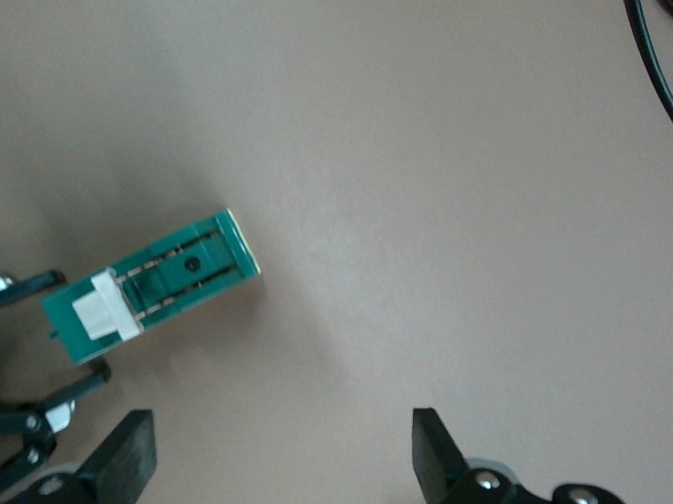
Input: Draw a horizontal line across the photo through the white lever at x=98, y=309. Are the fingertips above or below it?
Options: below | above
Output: below
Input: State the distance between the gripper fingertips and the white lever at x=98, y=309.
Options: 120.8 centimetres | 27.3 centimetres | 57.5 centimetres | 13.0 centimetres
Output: 13.0 centimetres
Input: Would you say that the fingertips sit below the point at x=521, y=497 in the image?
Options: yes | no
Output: no
